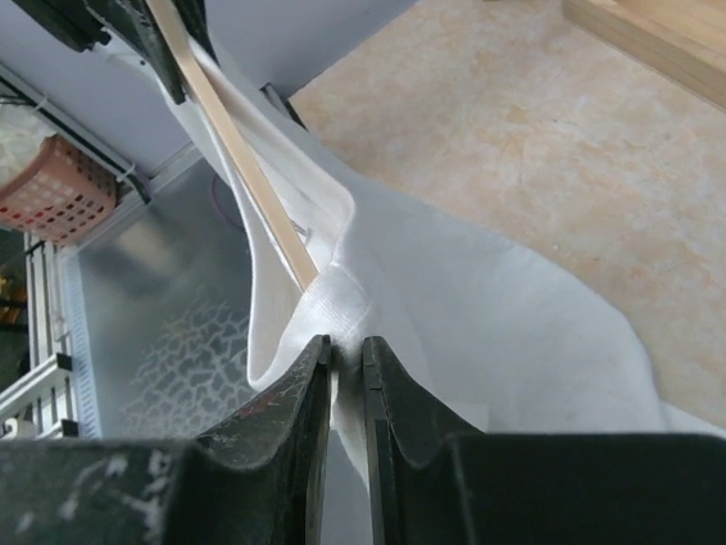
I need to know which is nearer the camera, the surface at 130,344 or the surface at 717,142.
That would be the surface at 717,142.
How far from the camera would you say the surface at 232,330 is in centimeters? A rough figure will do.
Its depth is about 69 cm.
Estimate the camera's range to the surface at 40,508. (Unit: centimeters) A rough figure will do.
I'd estimate 4 cm.
